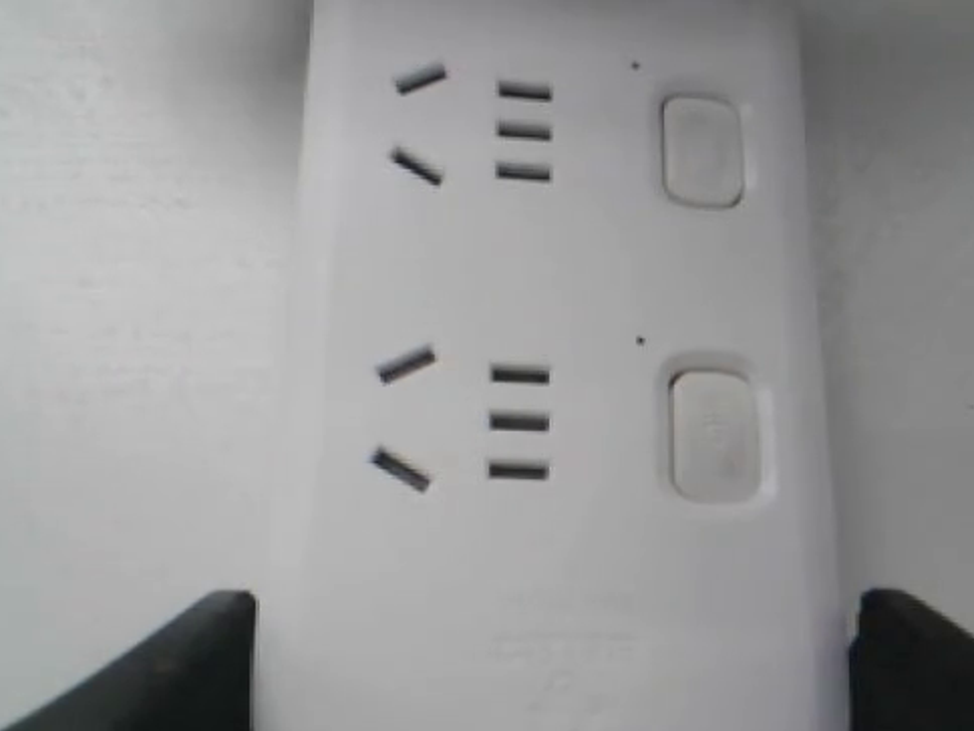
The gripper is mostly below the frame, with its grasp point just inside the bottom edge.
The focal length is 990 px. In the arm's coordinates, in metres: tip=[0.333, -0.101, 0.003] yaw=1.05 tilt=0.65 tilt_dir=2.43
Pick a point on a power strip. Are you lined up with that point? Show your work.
Power strip: at (538, 607)
Going straight down, the gripper lands at: (565, 703)
Offset right in the picture ~ -0.005 m
Offset up in the picture ~ 0.010 m
Picture right, in the arm's axes = (cos(yaw), sin(yaw)) = (cos(1.05), sin(1.05)) = (0.498, 0.867)
Picture up, in the arm's axes = (-sin(yaw), cos(yaw)) = (-0.867, 0.498)
Move = offset right * picture right + offset up * picture up = -0.005 * (0.498, 0.867) + 0.010 * (-0.867, 0.498) = (-0.011, 0.001) m
Target = tip + move = (0.333, -0.101) + (-0.011, 0.001) = (0.322, -0.100) m
Length of the move = sqrt((-0.011)**2 + 0.001**2) = 0.011 m
Lined up (within 0.02 m)? 0.011 < 0.02, so yes
